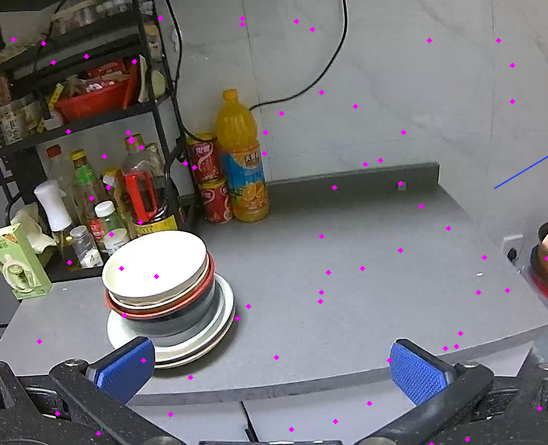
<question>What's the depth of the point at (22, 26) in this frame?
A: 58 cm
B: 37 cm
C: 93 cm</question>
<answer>A</answer>
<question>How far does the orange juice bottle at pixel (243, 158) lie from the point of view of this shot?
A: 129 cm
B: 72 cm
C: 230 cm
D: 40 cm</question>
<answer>B</answer>
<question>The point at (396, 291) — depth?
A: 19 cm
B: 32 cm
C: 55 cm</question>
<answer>C</answer>
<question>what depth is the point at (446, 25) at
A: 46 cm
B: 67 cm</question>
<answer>B</answer>
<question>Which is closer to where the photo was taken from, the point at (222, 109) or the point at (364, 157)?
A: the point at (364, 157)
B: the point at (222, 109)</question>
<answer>B</answer>
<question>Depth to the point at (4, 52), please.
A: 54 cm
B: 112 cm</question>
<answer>A</answer>
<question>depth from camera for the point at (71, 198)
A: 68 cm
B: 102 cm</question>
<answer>A</answer>
